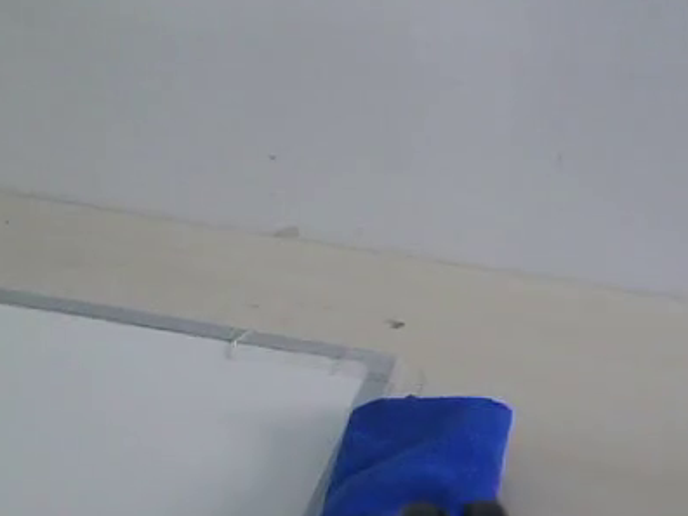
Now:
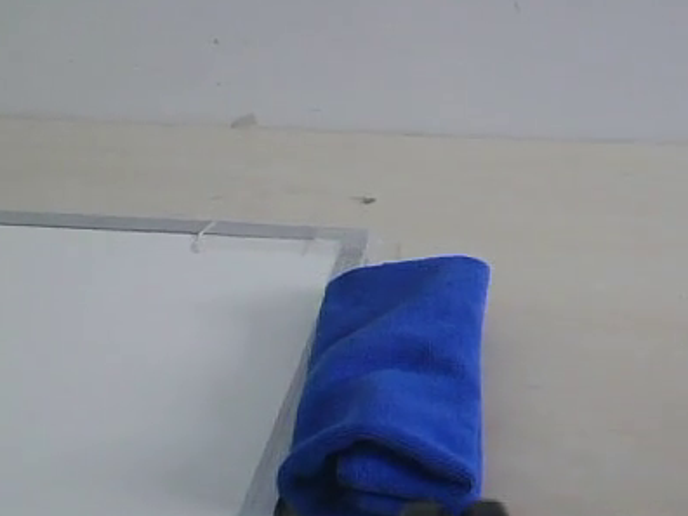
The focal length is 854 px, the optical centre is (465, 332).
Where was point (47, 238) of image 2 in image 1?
[86, 331]
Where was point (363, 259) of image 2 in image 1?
[389, 386]
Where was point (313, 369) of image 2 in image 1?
[332, 498]
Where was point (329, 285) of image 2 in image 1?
[354, 412]
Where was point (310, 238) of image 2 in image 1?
[338, 358]
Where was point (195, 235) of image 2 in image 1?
[229, 342]
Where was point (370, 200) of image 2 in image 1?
[399, 324]
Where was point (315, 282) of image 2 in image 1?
[340, 404]
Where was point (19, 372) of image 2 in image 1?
[43, 467]
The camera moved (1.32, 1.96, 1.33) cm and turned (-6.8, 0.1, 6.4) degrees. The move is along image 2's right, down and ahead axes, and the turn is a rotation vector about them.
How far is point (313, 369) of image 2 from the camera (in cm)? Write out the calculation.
In image 1: (332, 498)
Lens distortion: small
Corrected for the turn = (332, 498) rotated by (6.8, -0.1, -6.4) degrees = (346, 409)
Parallax in y = 409 − 369 = 40 px
Pixels from centre = 409 − 332 = 77 px
Depth = (focal length × move down − pixels from centre × move ahead) / parallax = (854 × 1.96 − 77 × 1.33) / 40 = (1673.84 − 102.41) / 40 = 1571.43 / 40 = 39.3 cm
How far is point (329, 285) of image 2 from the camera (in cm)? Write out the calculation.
In image 1: (354, 412)
Lens distortion: small
Corrected for the turn = (354, 412) rotated by (6.8, -0.1, -6.4) degrees = (357, 323)
Parallax in y = 323 − 285 = 38 px
Pixels from centre = 323 − 332 = -9 px
Depth = (focal length × move down − pixels from centre × move ahead) / parallax = (854 × 1.96 − (-9) × 1.33) / 38 = (1673.84 − (-11.97)) / 38 = 1685.81 / 38 = 44.4 cm
